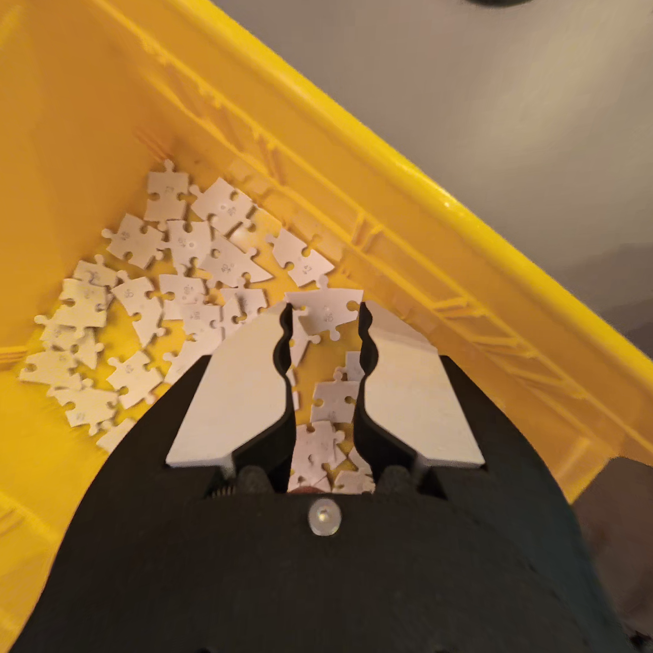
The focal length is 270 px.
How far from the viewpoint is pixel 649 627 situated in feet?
0.682

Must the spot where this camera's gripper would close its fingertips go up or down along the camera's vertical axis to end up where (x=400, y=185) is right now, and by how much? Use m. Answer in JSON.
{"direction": "up", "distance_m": 0.027}

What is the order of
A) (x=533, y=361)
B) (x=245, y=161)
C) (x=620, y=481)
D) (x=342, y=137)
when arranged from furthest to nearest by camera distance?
(x=620, y=481)
(x=245, y=161)
(x=533, y=361)
(x=342, y=137)

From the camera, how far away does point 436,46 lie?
0.165 meters

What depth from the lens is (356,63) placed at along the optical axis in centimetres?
16.7

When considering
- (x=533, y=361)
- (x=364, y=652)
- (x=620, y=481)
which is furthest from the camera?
(x=620, y=481)

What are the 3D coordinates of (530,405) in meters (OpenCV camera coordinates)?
(0.105, 0.041, 0.142)

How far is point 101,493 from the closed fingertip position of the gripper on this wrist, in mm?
108

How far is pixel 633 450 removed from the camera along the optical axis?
4.19 inches

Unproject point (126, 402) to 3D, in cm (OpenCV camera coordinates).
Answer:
(-12.4, 4.8, 17.1)

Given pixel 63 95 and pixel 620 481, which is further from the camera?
pixel 620 481

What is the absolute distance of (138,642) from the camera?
0.120 feet

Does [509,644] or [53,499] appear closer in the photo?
[509,644]

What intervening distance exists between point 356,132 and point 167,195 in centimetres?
14.6

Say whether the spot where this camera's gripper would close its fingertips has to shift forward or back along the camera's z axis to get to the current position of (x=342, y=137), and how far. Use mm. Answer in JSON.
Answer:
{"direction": "back", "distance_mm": 72}

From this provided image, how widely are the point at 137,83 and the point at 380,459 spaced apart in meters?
0.190

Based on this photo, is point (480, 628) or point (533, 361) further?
point (533, 361)

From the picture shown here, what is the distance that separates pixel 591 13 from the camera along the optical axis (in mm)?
163

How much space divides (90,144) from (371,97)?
6.11 inches

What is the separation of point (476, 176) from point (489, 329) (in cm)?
11.8

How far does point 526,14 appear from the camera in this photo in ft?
0.537

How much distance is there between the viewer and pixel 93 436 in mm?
175

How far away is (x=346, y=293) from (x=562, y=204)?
0.476 feet

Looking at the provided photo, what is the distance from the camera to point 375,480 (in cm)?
15.9

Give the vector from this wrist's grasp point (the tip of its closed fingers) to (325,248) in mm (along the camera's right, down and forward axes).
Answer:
(-1, -34, 11)

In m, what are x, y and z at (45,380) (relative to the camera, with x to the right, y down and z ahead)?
(-0.176, 0.033, 0.171)

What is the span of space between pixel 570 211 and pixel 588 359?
5.55 inches
